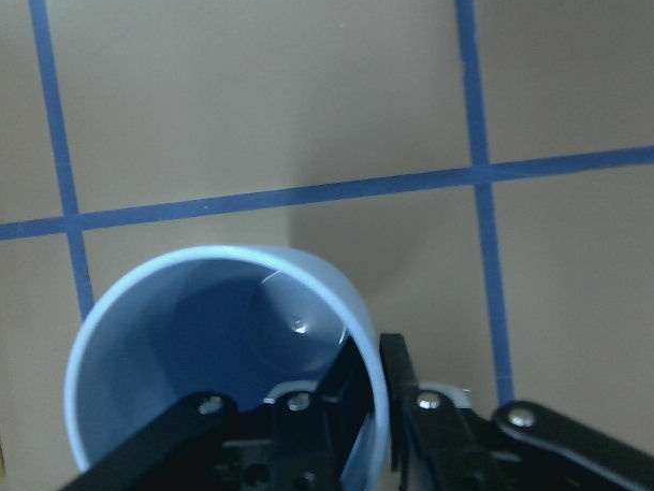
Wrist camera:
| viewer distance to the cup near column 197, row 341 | 19.8 centimetres |
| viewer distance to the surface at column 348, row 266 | 29.6 centimetres |
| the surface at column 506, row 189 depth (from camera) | 28.5 centimetres |
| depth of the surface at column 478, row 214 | 28.8 centimetres |
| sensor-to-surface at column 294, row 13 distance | 28.4 centimetres |
